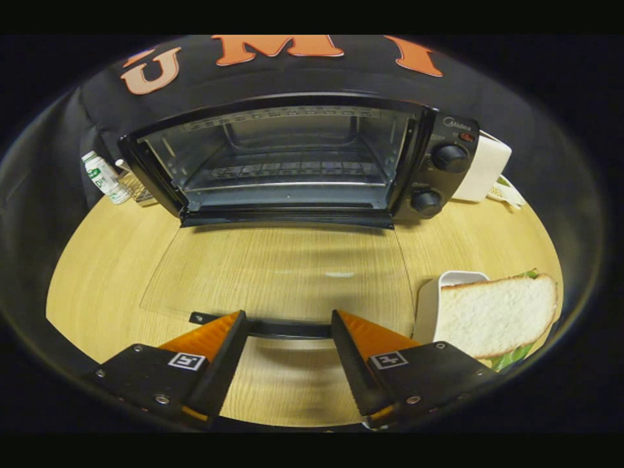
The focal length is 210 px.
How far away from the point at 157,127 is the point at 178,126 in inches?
1.02

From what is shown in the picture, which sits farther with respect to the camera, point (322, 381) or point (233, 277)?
point (233, 277)

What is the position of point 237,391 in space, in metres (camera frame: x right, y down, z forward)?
(-0.077, 0.200, 0.160)

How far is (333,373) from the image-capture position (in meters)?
0.17

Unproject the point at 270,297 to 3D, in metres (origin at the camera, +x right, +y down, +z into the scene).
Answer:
(-0.048, 0.085, 0.235)

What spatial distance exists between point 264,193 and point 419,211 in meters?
0.21

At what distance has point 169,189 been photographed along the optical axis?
0.25 m

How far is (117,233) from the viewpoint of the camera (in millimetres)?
341

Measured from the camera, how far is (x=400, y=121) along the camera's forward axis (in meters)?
0.15

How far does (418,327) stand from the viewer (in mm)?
186

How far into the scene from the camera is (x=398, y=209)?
239 millimetres

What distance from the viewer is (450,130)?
0.441 feet

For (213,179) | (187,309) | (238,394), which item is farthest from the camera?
(213,179)

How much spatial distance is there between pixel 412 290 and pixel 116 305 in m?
0.45

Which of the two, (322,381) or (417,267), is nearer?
(322,381)

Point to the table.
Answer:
(90, 285)

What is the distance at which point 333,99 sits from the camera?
0.14 metres

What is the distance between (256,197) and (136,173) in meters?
0.18
